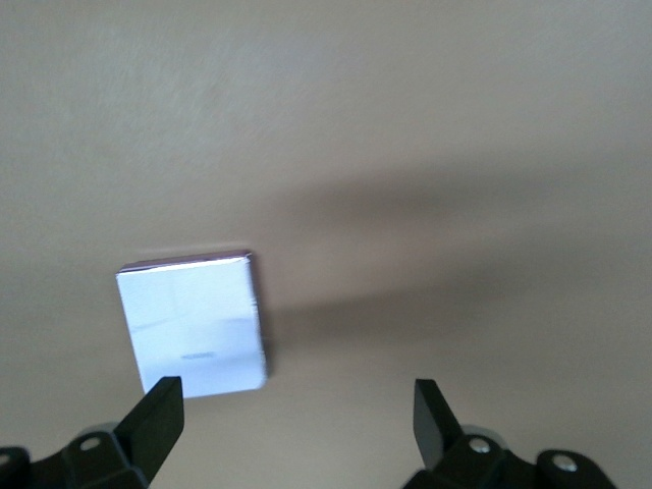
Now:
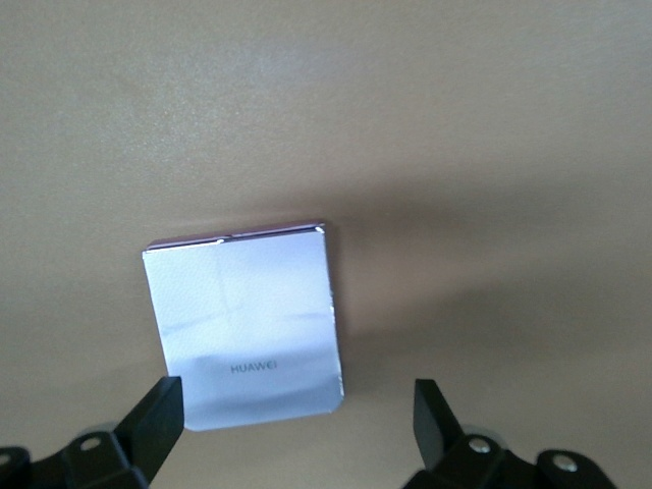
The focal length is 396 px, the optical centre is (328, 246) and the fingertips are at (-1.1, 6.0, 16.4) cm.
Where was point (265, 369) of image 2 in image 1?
[206, 357]
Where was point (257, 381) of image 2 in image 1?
[201, 366]
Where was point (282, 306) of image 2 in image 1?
[217, 313]
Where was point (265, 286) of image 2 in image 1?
[205, 299]
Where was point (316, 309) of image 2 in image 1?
[242, 315]
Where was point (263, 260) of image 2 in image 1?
[203, 281]
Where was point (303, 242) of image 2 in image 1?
[232, 269]
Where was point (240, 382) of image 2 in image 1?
[189, 366]
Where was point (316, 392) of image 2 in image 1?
[243, 374]
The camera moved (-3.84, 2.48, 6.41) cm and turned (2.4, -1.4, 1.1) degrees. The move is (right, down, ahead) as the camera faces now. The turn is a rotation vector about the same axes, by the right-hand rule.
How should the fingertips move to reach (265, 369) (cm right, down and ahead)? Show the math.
In image 1: (206, 357)
Lens distortion: small
Corrected for the turn = (206, 357) rotated by (-2.4, 1.4, -1.1) degrees = (217, 377)
Disparity in x = 217 - 265 = -48 px
Pixels from centre = 217 - 328 = -111 px
Depth = (focal length * move right - pixels from centre * move ahead) / disparity = (396 * (-3.84) - (-111) * 6.41) / (-48) = (-1520.64 - (-711.51)) / (-48) = -809.13 / (-48) = 16.9 cm
Right of the camera = (x - centre x) * depth / focal length = (265 - 328) * 16.9 / 396 = -2.7 cm
Down from the camera = (y - centre y) * depth / focal length = (369 - 246) * 16.9 / 396 = 5.2 cm
Offset = (right, down, depth) - fingertips = (-2.7, 5.2, 16.9) - (-1.1, 6.0, 16.4) = (-1.6, -0.8, 0.5) cm
Between the fingers? maybe
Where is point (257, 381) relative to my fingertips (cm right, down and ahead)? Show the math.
In image 1: (201, 366)
Lens distortion: small
Corrected for the turn = (201, 366) rotated by (-2.4, 1.4, -1.1) degrees = (212, 386)
Disparity in x = 212 - 257 = -45 px
Pixels from centre = 212 - 328 = -116 px
Depth = (focal length * move right - pixels from centre * move ahead) / disparity = (396 * (-3.84) - (-116) * 6.41) / (-45) = (-1520.64 - (-743.56)) / (-45) = -777.08 / (-45) = 17.3 cm
Right of the camera = (x - centre x) * depth / focal length = (257 - 328) * 17.3 / 396 = -3.1 cm
Down from the camera = (y - centre y) * depth / focal length = (381 - 246) * 17.3 / 396 = 5.9 cm
Offset = (right, down, depth) - fingertips = (-3.1, 5.9, 17.3) - (-1.1, 6.0, 16.4) = (-2.0, -0.1, 0.9) cm
Between the fingers? maybe
